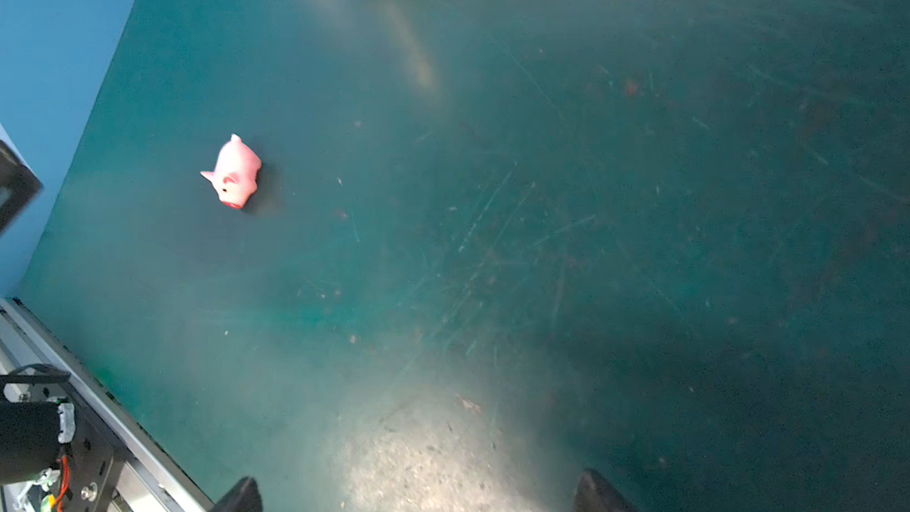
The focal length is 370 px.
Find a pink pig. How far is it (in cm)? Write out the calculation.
Position in the image: (232, 177)
Edges: (217, 195), (253, 152)
Span in pixels = sqrt((253 - 217)^2 + (195 - 152)^2) = 56 px
True span ≈ 4.3 cm
Depth = focal length * true span / span in pixels = 370 * 4.3 / 56 = 28.4 cm
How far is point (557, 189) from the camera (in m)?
0.19
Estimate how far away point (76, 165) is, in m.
0.51
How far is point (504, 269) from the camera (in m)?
0.19
